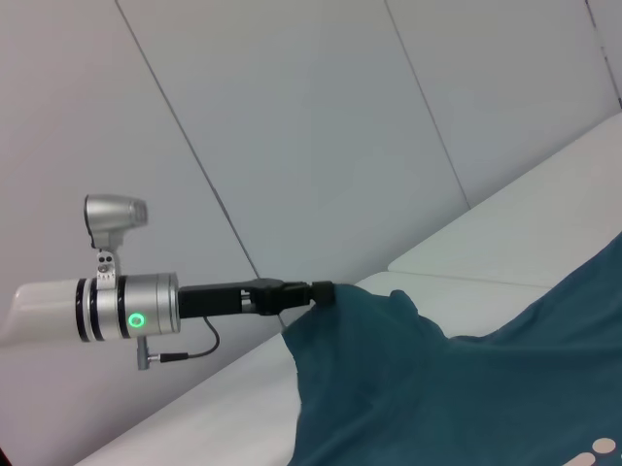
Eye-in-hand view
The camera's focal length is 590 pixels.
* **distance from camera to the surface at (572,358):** 0.465 metres
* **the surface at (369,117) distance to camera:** 0.950 metres
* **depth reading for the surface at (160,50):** 0.809 metres
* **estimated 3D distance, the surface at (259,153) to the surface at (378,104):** 0.222 metres
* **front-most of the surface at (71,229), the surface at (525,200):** the surface at (71,229)
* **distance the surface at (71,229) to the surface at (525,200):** 0.658 metres
